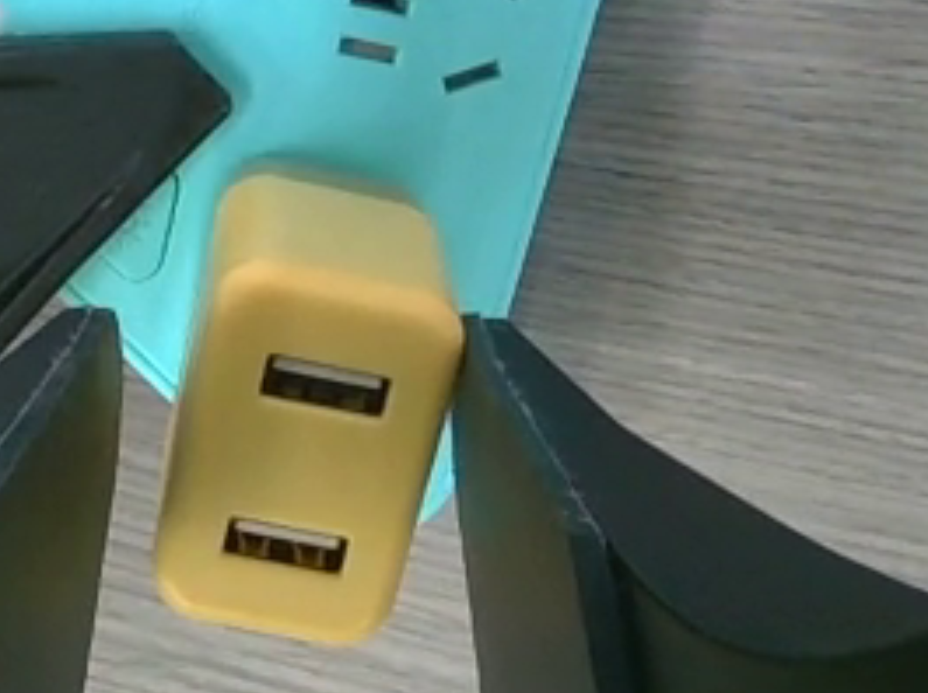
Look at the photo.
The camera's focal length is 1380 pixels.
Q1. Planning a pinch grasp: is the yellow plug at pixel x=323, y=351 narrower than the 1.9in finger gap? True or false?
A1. true

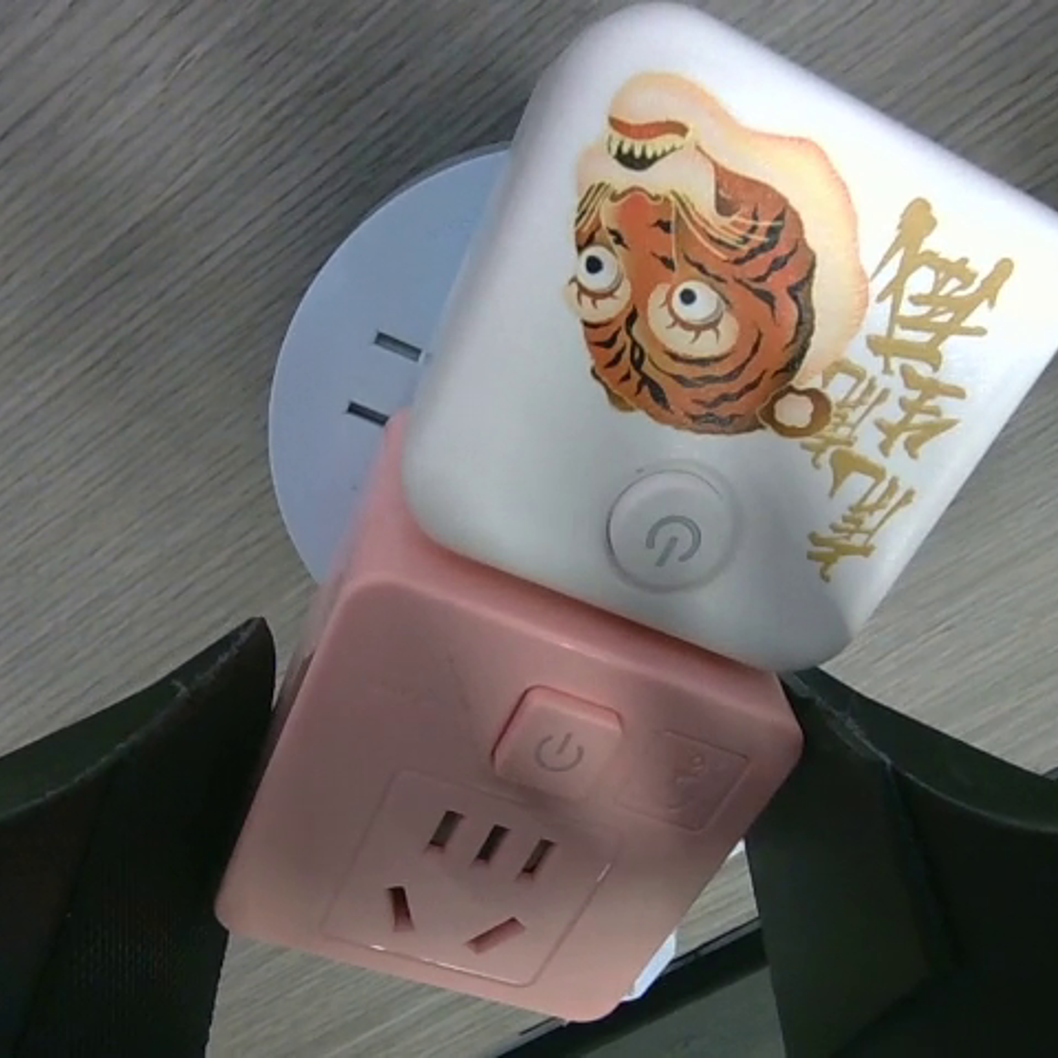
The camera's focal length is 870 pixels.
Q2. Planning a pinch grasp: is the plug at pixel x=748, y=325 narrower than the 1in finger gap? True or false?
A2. false

